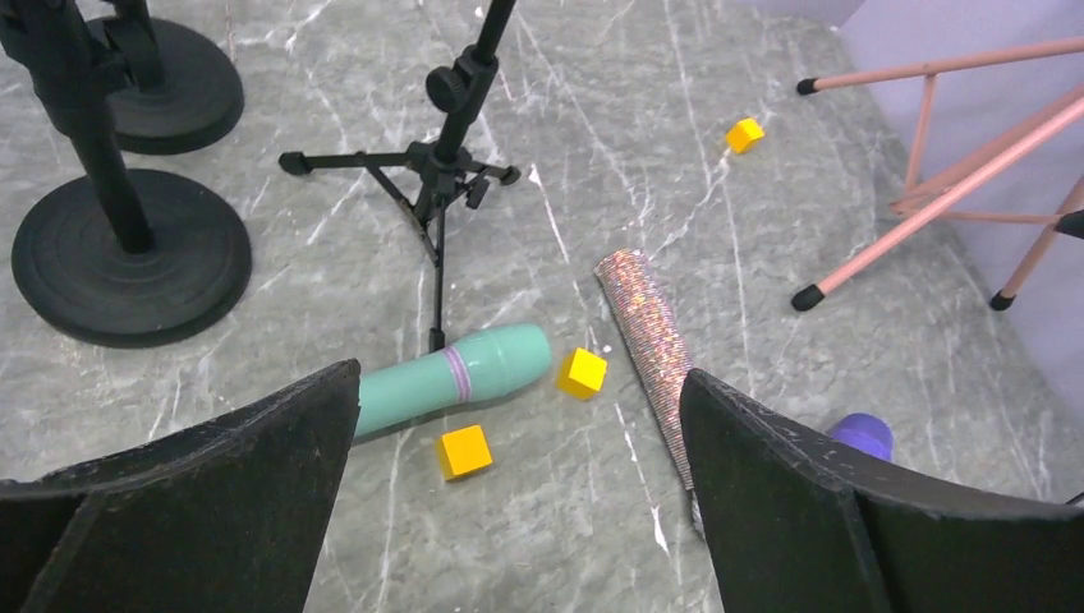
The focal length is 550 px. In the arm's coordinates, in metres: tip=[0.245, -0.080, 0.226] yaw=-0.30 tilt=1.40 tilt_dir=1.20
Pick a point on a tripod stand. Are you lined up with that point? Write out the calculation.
Tripod stand: at (441, 162)
Where the gripper would land if it went straight down: (390, 500)
Error right in the image ≈ -0.009 m, after correcting for the viewing angle (in raw pixels, the point is right of the landing spot)
Error up in the image ≈ 0.181 m
Image right, in the arm's axes = (cos(yaw), sin(yaw)) = (cos(-0.30), sin(-0.30)) = (0.955, -0.296)
Image up, in the arm's axes = (-sin(yaw), cos(yaw)) = (0.296, 0.955)
Move = error right × image right + error up × image up = -0.009 × (0.955, -0.296) + 0.181 × (0.296, 0.955) = (0.045, 0.176) m
Target = tip + move = (0.245, -0.080) + (0.045, 0.176) = (0.290, 0.096) m
Length of the move = √(0.045² + 0.176²) = 0.182 m
Lined up (within 0.02 m)? 0.182 ≥ 0.02, so no
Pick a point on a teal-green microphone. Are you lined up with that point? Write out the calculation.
Teal-green microphone: at (499, 358)
Where the gripper would land if it went straight down: (390, 500)
Error right in the image ≈ 0.049 m
Error up in the image ≈ 0.082 m
Image right, in the arm's axes = (cos(yaw), sin(yaw)) = (cos(-0.30), sin(-0.30)) = (0.955, -0.296)
Image up, in the arm's axes = (-sin(yaw), cos(yaw)) = (0.296, 0.955)
Move = error right × image right + error up × image up = 0.049 × (0.955, -0.296) + 0.082 × (0.296, 0.955) = (0.071, 0.064) m
Target = tip + move = (0.245, -0.080) + (0.071, 0.064) = (0.316, -0.016) m
Length of the move = √(0.071² + 0.064²) = 0.096 m
Lined up (within 0.02 m)? 0.096 ≥ 0.02, so no
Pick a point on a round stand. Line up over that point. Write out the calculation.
Round stand: at (178, 118)
Where the gripper would land if it went straight down: (390, 500)
Error right in the image ≈ -0.173 m
Error up in the image ≈ 0.225 m
Image right, in the arm's axes = (cos(yaw), sin(yaw)) = (cos(-0.30), sin(-0.30)) = (0.955, -0.296)
Image up, in the arm's axes = (-sin(yaw), cos(yaw)) = (0.296, 0.955)
Move = error right × image right + error up × image up = -0.173 × (0.955, -0.296) + 0.225 × (0.296, 0.955) = (-0.099, 0.266) m
Target = tip + move = (0.245, -0.080) + (-0.099, 0.266) = (0.146, 0.186) m
Length of the move = √((-0.099)² + 0.266²) = 0.284 m
Lined up before moving (within 0.02 m)? 0.284 ≥ 0.02, so no
